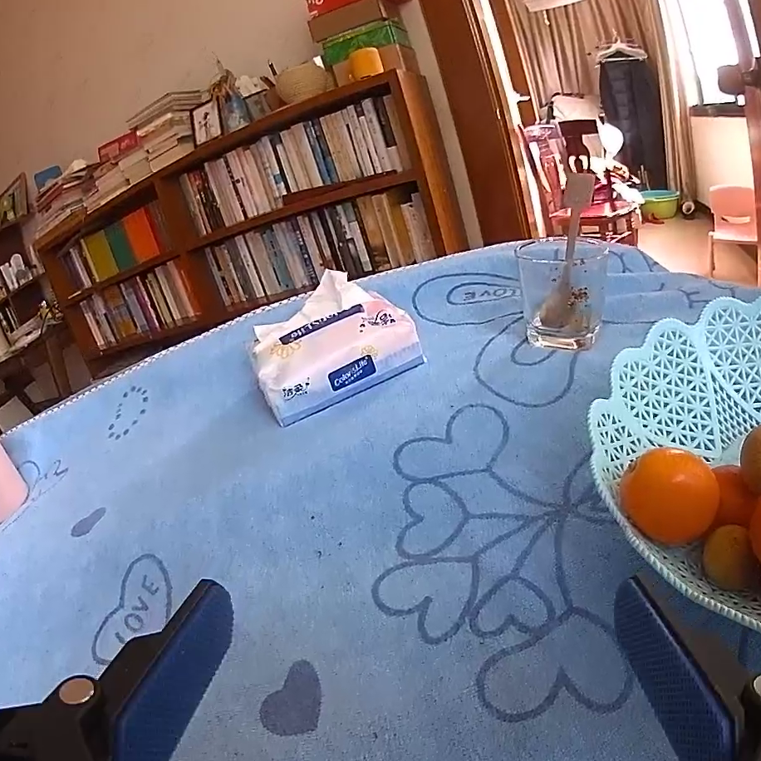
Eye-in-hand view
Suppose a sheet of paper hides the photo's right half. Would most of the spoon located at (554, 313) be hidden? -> yes
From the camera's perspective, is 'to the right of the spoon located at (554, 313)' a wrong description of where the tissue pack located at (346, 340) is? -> yes
